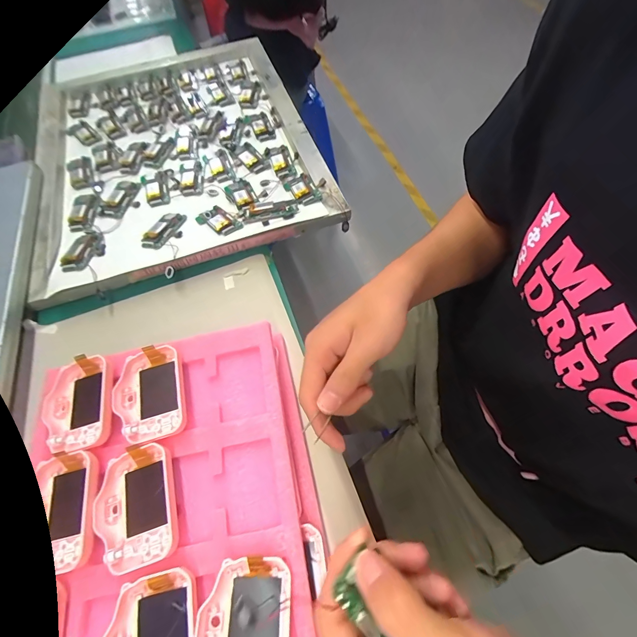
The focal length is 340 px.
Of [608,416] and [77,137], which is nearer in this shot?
[608,416]

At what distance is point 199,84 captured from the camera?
2.080ft

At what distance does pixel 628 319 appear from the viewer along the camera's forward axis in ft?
0.617

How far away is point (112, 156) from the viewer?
54.7 cm

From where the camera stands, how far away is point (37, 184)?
485 mm

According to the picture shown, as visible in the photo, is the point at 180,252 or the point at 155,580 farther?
the point at 180,252

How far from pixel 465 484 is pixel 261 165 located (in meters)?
0.519

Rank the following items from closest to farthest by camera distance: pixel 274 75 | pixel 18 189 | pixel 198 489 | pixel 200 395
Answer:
pixel 198 489
pixel 200 395
pixel 18 189
pixel 274 75

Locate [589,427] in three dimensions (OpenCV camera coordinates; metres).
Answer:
(0.197, 0.079, 0.246)

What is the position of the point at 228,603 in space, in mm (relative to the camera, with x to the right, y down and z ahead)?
(-63, 201, 239)

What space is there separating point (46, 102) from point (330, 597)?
2.657 feet

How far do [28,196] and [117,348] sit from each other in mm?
264

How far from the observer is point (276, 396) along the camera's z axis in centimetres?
30.7

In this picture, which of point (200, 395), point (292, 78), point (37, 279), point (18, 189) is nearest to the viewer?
point (200, 395)

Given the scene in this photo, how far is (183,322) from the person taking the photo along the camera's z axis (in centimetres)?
42.0

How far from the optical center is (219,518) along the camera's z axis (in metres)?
0.269

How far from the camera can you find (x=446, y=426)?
42.7cm

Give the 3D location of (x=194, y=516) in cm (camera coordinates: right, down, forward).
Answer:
(-10.1, 16.0, 27.5)

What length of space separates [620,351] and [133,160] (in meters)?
0.644

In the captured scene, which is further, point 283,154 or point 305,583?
point 283,154

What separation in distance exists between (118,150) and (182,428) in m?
0.495

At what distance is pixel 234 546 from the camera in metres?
0.258

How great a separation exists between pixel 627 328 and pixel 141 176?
1.955ft
